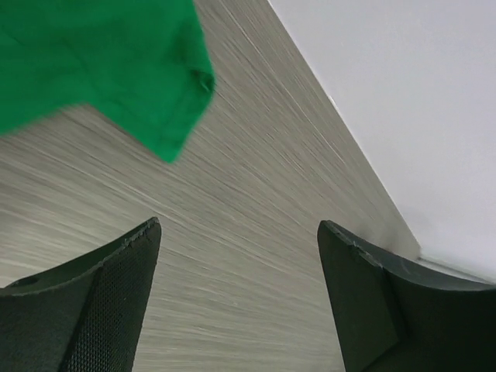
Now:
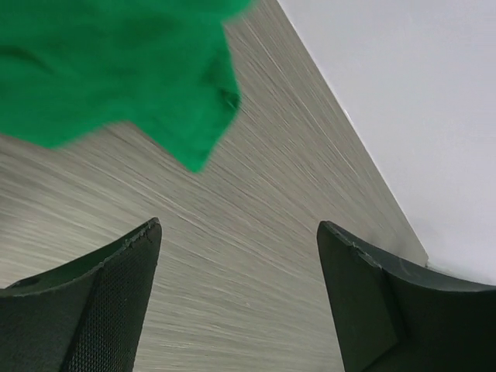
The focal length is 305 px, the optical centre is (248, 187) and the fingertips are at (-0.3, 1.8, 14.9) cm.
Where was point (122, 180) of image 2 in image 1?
[88, 173]
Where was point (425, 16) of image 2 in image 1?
out of view
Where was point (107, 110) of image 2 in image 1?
[63, 92]
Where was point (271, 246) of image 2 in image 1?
[258, 241]
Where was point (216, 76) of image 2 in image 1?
[188, 55]
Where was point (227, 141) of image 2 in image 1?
[204, 128]
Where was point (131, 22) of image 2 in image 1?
out of view
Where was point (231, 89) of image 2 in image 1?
[204, 69]
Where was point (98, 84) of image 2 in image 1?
[48, 59]
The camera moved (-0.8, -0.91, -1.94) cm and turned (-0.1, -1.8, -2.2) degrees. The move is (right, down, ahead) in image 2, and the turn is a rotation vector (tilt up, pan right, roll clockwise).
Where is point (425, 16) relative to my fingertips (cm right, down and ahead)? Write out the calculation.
Same point in image 1: out of view, so can't triangulate
Depth by eye ~ 22.4 cm
Right of the camera ~ 13.2 cm
Down from the camera ~ -12.7 cm
Offset = (right, down, depth) - fingertips = (13.2, -12.7, 22.4) - (-0.3, 1.8, 14.9) = (13.5, -14.5, 7.5) cm
Would the fingertips close on that exact spot? no
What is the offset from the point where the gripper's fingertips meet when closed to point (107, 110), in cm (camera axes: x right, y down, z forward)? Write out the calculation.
Same point in image 1: (63, 92)
Lens distortion: small
Without the rotation = (63, 92) rotated by (0.1, 1.8, 2.2) degrees = (79, 86)
Shift in x = 79 - 107 = -28 px
Pixels from centre = 79 - 248 = -169 px
Depth = (focal length * move right - pixels from centre * move ahead) / shift = (305 * (-0.8) - (-169) * (-1.94)) / (-28) = (-244 - 327.86) / (-28) = -571.86 / (-28) = 20.4 cm
Right of the camera = (x - centre x) * depth / focal length = (107 - 248) * 20.4 / 305 = -9.4 cm
Down from the camera = (y - centre y) * depth / focal length = (110 - 187) * 20.4 / 305 = -5.2 cm
Offset = (right, down, depth) - fingertips = (-9.4, -5.2, 20.4) - (-0.3, 1.8, 14.9) = (-9.1, -7.0, 5.5) cm
Would the fingertips close on that exact spot? no
